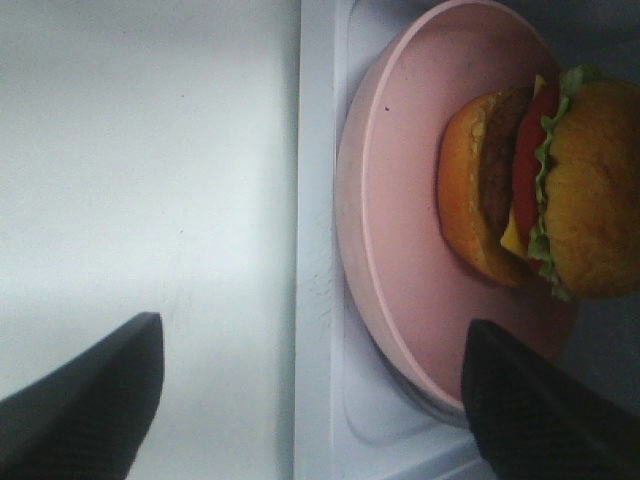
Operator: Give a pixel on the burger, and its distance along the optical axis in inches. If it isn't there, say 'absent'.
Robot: x=540, y=191, 8.9 inches
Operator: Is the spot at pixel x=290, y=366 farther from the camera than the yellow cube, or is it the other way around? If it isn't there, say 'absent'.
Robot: absent
